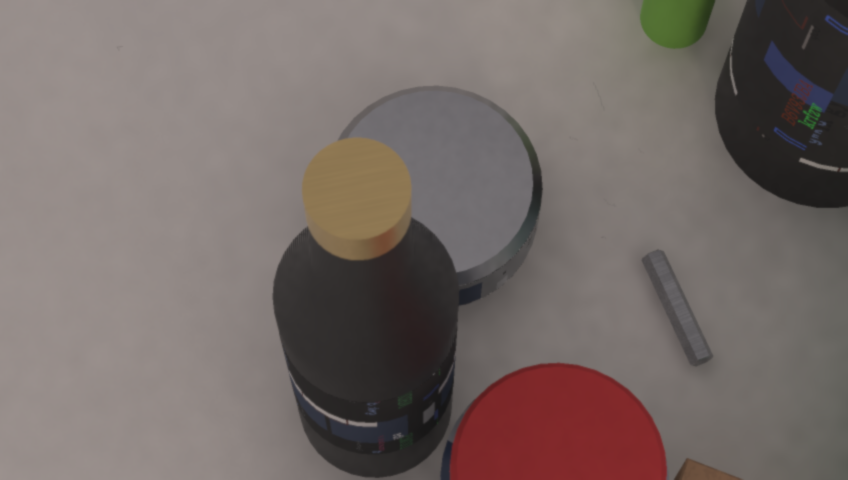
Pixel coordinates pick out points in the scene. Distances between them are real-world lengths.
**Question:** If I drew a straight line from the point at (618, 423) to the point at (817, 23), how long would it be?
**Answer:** It comes to 152 millimetres.

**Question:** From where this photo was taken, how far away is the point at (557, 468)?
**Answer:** Approximately 591 millimetres.

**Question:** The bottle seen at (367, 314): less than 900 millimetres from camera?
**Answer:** Yes

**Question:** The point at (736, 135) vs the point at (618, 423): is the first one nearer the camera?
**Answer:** No

